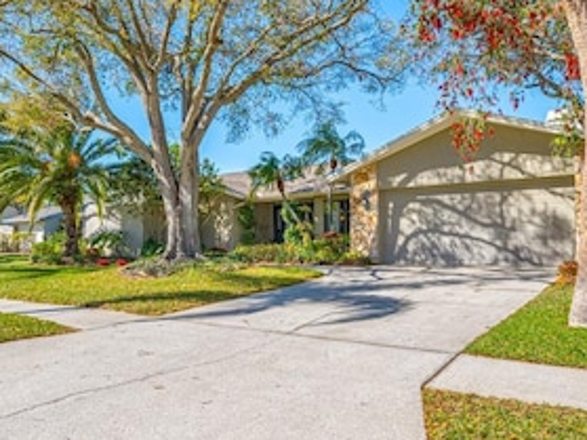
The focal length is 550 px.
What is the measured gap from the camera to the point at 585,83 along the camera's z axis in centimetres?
743

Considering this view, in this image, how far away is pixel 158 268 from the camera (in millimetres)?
14486

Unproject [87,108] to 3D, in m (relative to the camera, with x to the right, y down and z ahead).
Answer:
(-6.30, -3.35, 16.57)

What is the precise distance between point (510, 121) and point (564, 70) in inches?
156

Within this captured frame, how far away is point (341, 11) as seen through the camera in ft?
47.6

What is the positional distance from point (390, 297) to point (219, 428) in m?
6.71

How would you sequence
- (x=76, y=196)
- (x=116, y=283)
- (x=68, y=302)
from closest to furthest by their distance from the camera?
1. (x=68, y=302)
2. (x=116, y=283)
3. (x=76, y=196)

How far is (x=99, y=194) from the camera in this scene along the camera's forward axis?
20881 mm

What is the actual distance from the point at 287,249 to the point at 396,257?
142 inches

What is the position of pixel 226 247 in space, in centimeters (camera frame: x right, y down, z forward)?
(-332, 137, 2640)

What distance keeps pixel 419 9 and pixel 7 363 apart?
9507 millimetres

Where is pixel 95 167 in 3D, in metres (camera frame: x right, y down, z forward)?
(-7.76, -2.01, 21.21)

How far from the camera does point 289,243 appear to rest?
19.5 metres

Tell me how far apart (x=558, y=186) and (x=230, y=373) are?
12.8m

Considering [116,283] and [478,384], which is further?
[116,283]

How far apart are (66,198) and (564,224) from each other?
56.1ft

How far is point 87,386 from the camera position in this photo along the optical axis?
5220 mm

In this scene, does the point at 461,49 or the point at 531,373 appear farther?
the point at 461,49

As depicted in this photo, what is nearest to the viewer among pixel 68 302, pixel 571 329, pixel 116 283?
pixel 571 329

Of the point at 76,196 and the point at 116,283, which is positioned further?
the point at 76,196

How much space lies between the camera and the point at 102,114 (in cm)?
1547

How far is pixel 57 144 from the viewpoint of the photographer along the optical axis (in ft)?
67.0

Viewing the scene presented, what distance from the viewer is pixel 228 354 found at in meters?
6.41
